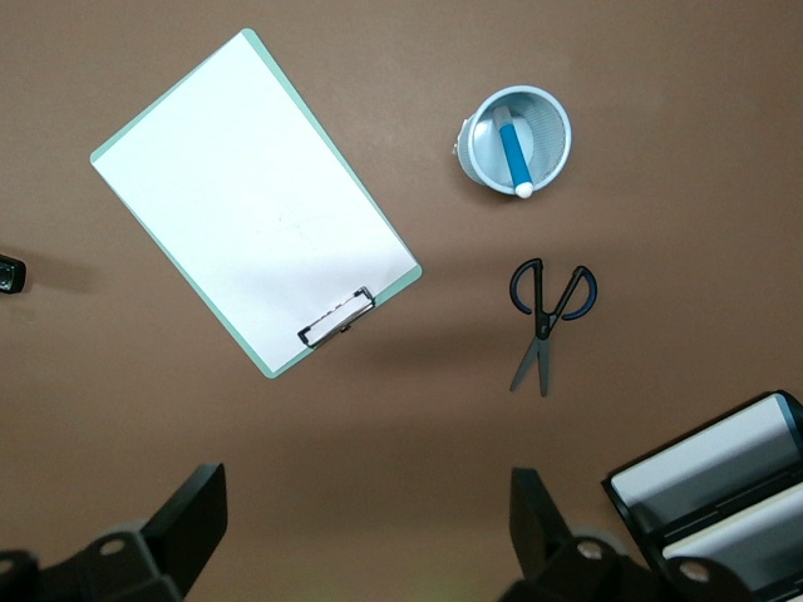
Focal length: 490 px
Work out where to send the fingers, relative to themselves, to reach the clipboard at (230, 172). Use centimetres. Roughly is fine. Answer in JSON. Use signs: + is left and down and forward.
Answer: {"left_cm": 17, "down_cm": -16, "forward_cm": 37}
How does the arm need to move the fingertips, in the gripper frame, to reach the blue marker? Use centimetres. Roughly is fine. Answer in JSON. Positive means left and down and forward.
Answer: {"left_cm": -11, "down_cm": -20, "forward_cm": 33}
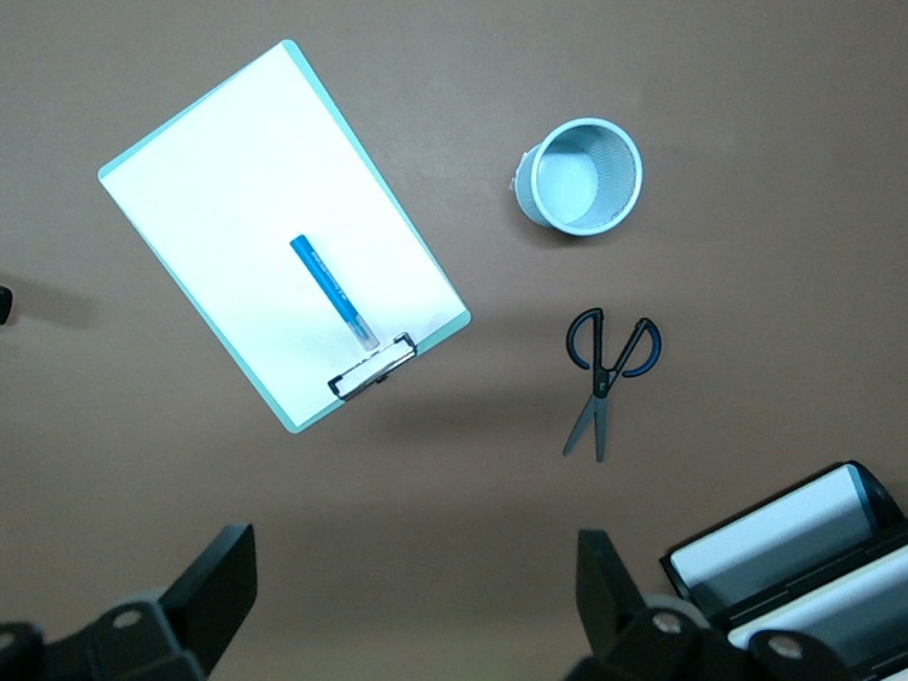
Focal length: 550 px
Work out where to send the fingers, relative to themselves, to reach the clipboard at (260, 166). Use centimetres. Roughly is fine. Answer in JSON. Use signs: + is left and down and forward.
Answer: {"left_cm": 17, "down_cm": -18, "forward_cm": 37}
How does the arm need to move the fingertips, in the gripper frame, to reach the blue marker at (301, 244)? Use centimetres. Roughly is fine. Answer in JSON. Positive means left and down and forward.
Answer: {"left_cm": 13, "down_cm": -11, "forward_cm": 37}
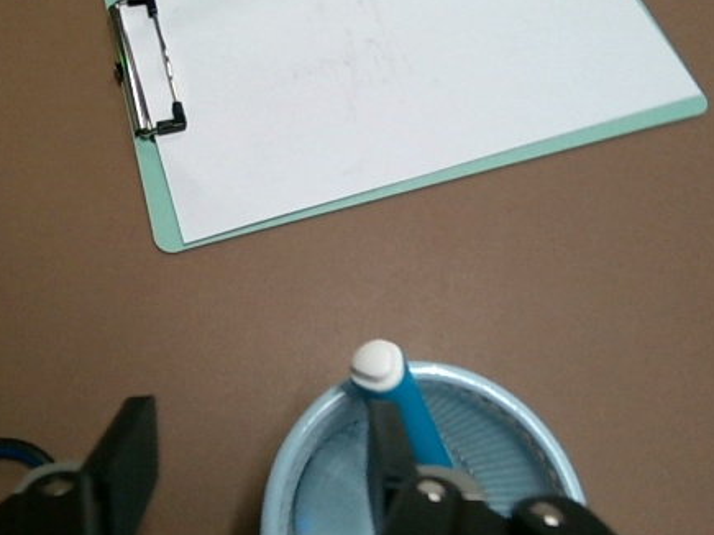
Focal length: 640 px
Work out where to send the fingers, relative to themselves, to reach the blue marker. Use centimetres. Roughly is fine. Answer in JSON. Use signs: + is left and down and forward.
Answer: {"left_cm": -3, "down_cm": -1, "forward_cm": 0}
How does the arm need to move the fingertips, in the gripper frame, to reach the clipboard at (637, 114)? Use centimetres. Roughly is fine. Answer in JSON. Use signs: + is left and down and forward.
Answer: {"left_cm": -19, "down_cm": -9, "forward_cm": 19}
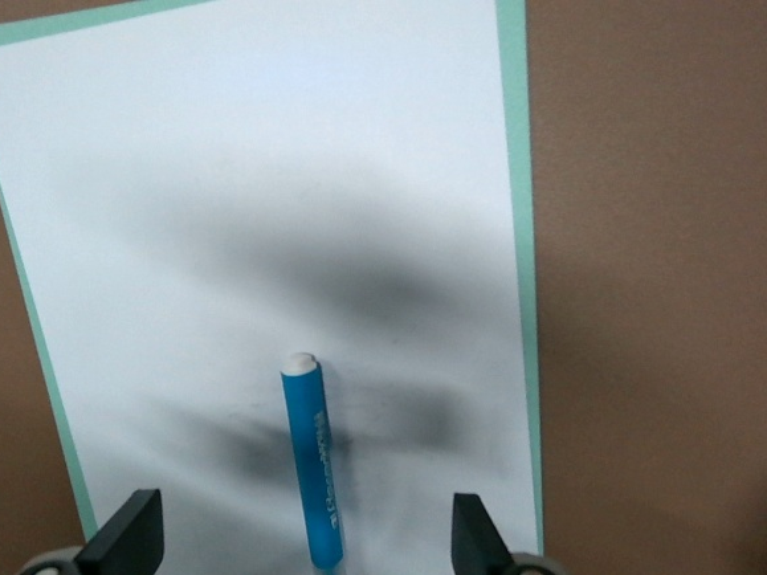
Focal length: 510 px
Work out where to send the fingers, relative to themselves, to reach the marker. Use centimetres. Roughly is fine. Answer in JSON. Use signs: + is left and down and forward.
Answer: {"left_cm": 1, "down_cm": -3, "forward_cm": 5}
